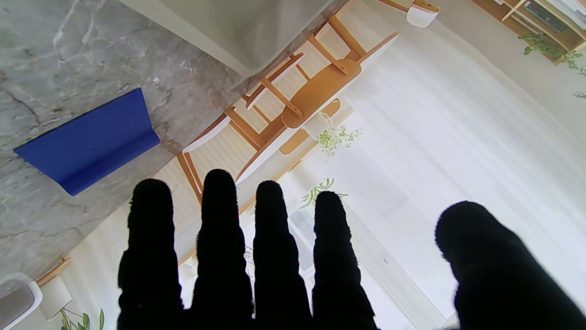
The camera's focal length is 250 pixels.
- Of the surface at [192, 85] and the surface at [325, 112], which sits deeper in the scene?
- The surface at [325, 112], it's more distant.
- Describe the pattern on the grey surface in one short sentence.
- It has a marbled pattern with pale, irregular veins.
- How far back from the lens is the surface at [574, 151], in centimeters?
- I'd say 38.7 centimetres.
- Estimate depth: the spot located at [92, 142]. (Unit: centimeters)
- It's roughly 25.4 centimetres from the lens.
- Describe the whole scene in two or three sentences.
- A tilted view shows a grey marbled surface with a blue, folded-looking object lying on it. Beyond it is a bright room with a pale floor, wooden furniture including chairs, and some green plants. The dark fingers of a gripper reach in from the bottom of the photo.
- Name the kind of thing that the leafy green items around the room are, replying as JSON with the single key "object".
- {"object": "plant"}
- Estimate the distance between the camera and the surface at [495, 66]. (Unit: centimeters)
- 42.4 centimetres or so.
